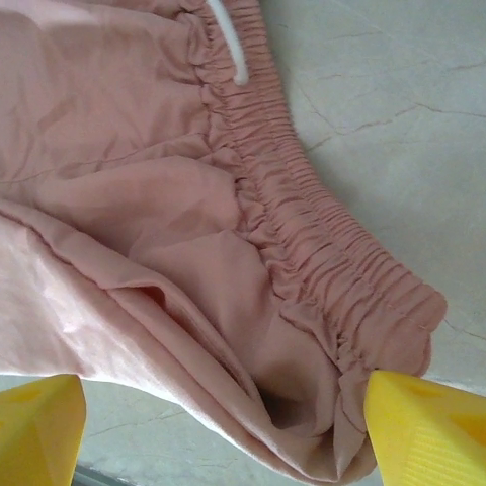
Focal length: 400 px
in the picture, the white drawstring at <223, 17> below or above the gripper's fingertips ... above
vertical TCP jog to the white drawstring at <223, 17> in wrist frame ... 8.6 cm up
